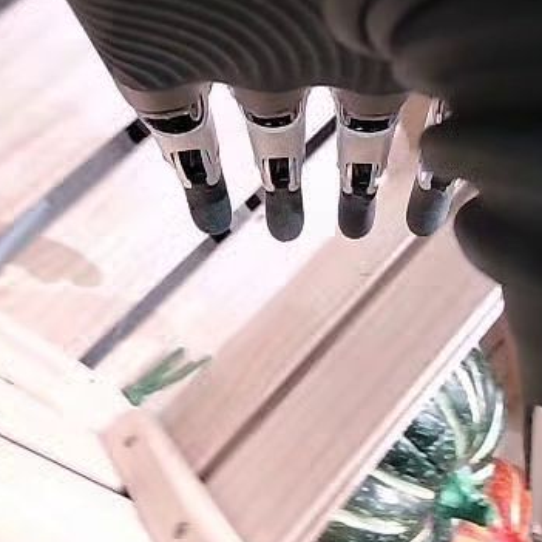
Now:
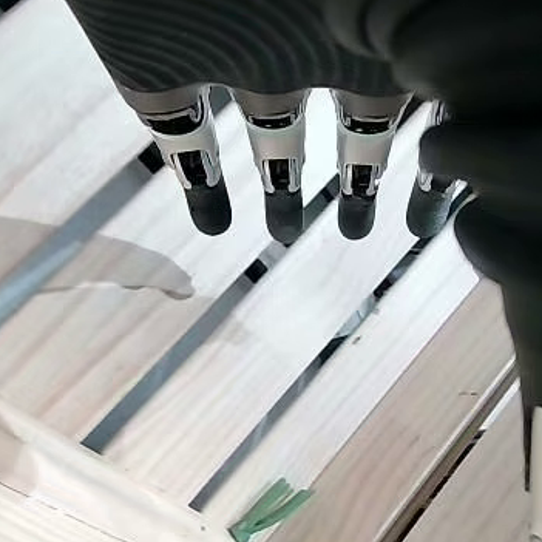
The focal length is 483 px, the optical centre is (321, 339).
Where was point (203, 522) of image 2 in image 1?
[92, 376]
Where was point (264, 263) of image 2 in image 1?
hidden
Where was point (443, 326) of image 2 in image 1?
hidden
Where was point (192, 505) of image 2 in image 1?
[82, 360]
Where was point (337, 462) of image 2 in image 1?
[236, 337]
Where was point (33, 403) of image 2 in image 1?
out of view
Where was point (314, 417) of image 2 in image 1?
[213, 289]
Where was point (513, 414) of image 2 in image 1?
[398, 291]
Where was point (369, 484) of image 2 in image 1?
[264, 354]
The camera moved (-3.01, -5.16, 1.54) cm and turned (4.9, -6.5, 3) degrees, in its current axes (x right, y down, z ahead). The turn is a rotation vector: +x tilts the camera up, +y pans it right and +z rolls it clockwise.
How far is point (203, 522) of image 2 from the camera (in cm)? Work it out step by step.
Same point in image 1: (92, 376)
Lens distortion: small
With the camera's turn undone = (92, 376) rotated by (-4.9, 6.5, -3) degrees = (157, 425)
Shift in y = 425 - 522 = -97 px
Pixels from centre = 425 - 339 = 86 px
Depth = (focal length * move down - pixels from centre * move ahead) / shift = (483 * (-5.16) - 86 * 1.54) / (-97) = (-2492.28 - 132.44) / (-97) = -2624.72 / (-97) = 27.1 cm
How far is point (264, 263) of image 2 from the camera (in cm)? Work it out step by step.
Same point in image 1: hidden, so can't triangulate
Estimated depth: about 25.4 cm
